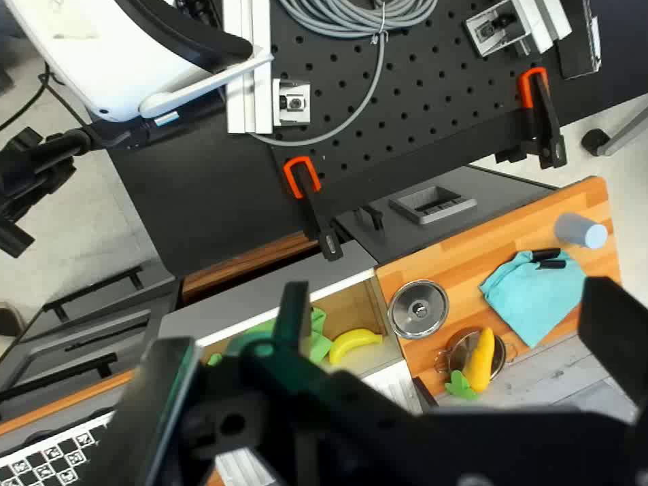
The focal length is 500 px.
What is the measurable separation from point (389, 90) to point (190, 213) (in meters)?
0.239

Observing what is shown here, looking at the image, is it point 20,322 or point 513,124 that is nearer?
point 513,124

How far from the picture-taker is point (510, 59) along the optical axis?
1.718 feet

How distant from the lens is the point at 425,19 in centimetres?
49.9

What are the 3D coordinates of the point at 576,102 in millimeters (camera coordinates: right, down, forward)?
(295, -164, 562)

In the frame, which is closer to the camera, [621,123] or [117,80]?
[117,80]

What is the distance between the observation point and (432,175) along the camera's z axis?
1.813 ft

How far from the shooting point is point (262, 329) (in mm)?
791

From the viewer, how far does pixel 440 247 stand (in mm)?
759

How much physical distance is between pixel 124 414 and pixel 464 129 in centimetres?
50.9

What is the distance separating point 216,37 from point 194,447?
1.008 feet

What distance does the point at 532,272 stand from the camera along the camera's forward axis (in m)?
0.786

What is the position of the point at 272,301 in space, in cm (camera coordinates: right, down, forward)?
(-8.0, 9.2, 78.8)

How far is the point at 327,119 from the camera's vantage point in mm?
504

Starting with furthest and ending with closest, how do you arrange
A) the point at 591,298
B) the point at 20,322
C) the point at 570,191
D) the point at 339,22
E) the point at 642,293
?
1. the point at 642,293
2. the point at 20,322
3. the point at 570,191
4. the point at 339,22
5. the point at 591,298

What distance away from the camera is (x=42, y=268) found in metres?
1.231

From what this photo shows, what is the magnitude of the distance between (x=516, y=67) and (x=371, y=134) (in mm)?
178

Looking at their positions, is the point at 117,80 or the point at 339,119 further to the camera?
the point at 339,119

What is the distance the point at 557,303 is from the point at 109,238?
3.300 ft

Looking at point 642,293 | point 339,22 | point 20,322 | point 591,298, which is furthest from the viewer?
point 642,293

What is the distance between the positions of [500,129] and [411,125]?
0.111 m

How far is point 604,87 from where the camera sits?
22.13 inches

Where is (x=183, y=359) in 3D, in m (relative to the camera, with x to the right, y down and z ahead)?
(-0.030, 0.025, 0.110)
